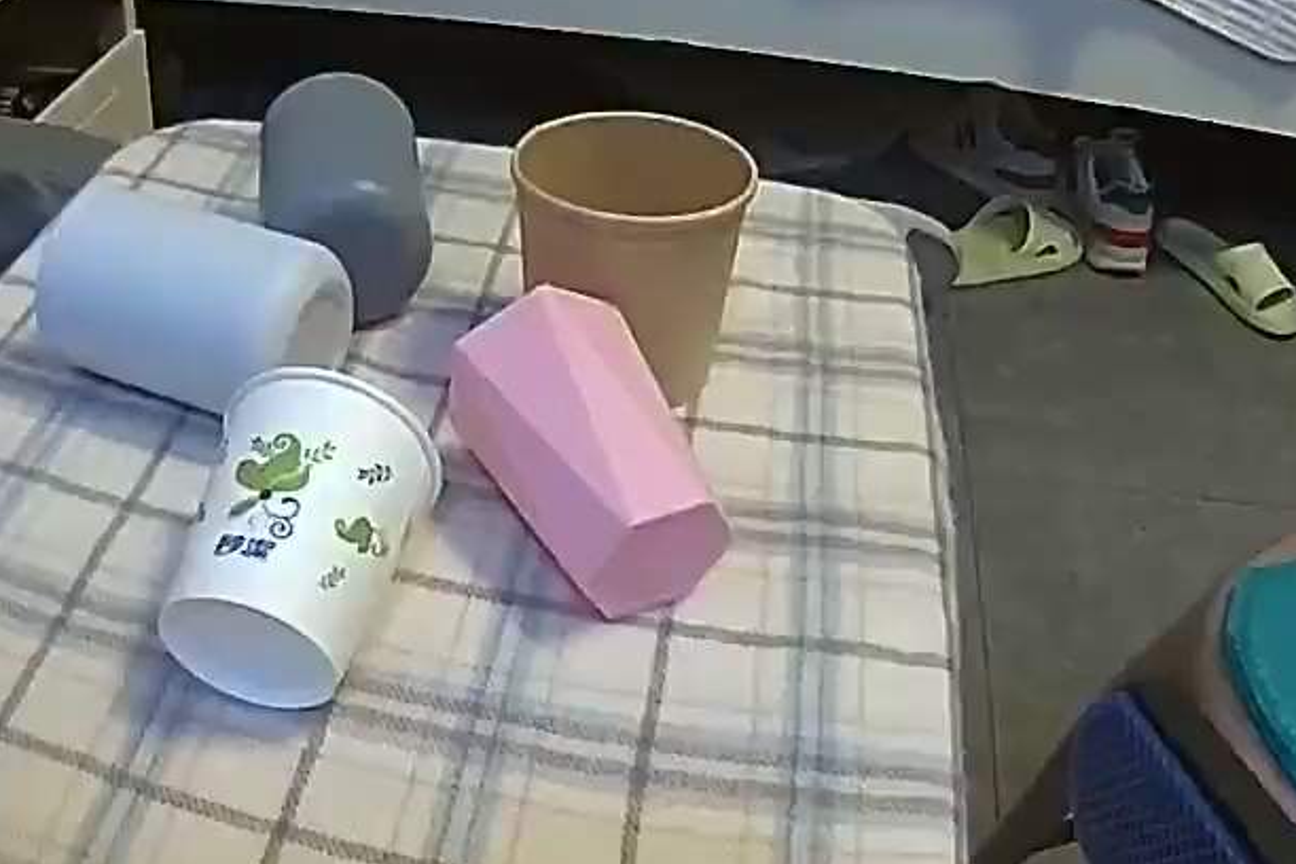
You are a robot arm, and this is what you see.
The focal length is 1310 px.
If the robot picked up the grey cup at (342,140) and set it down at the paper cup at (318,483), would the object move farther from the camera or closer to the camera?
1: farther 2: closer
2

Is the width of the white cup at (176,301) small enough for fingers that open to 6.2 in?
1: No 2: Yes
2

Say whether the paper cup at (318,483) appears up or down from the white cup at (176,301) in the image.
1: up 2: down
2

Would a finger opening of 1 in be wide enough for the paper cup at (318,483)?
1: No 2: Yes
1

